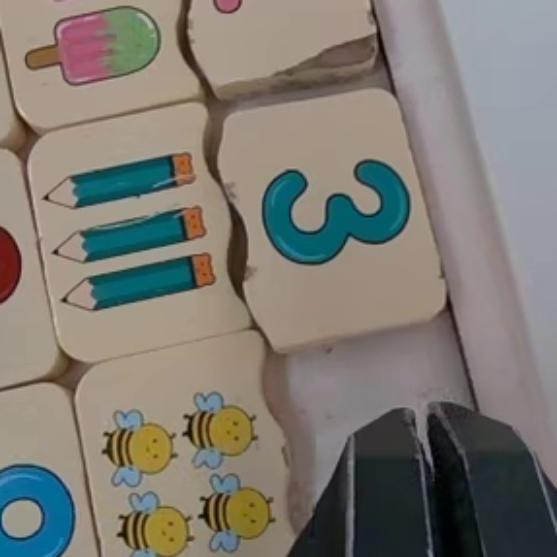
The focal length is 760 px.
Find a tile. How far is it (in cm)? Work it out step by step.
Position in the image: (134, 218)
Endpoints: (111, 122), (159, 348)
Apparent size = sqrt((159 - 111)**2 + (348 - 122)**2) = 231 px
Real size ~ 3.5 cm
Depth = focal length * real size / apparent size = 760 * 3.5 / 231 = 11.5 cm
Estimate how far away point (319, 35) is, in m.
0.11
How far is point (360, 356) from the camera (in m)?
0.11
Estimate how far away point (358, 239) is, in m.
0.11
